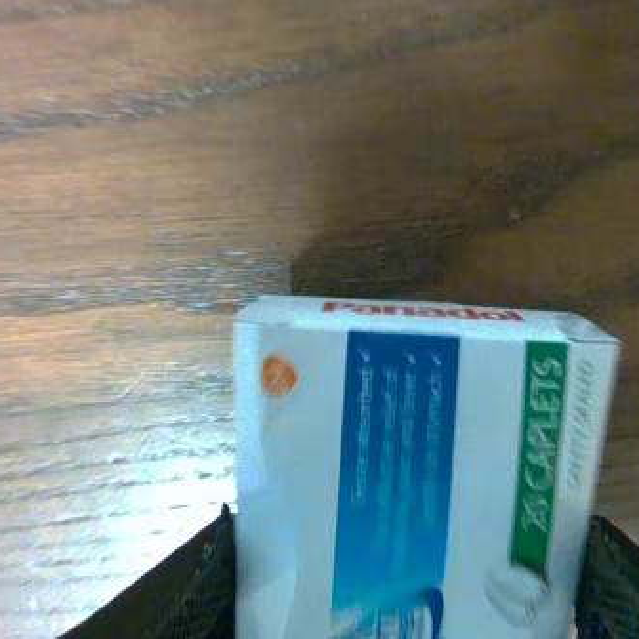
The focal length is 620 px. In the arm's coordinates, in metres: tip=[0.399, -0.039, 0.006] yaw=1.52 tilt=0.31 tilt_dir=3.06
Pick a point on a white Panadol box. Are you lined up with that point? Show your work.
White Panadol box: at (422, 407)
Spot straight below the gripper: (408, 566)
Error right in the image ~ 0.002 m
Error up in the image ~ 0.028 m
Image right, in the arm's axes = (cos(yaw), sin(yaw)) = (cos(1.52), sin(1.52)) = (0.051, 0.999)
Image up, in the arm's axes = (-sin(yaw), cos(yaw)) = (-0.999, 0.051)
Move = error right * image right + error up * image up = 0.002 * (0.051, 0.999) + 0.028 * (-0.999, 0.051) = (-0.028, 0.003) m
Goal = tip + move = (0.399, -0.039) + (-0.028, 0.003) = (0.371, -0.036) m
Distance to move = sqrt((-0.028)**2 + 0.003**2) = 0.028 m
Lined up (within 0.02 m)? 0.028 >= 0.02, so no
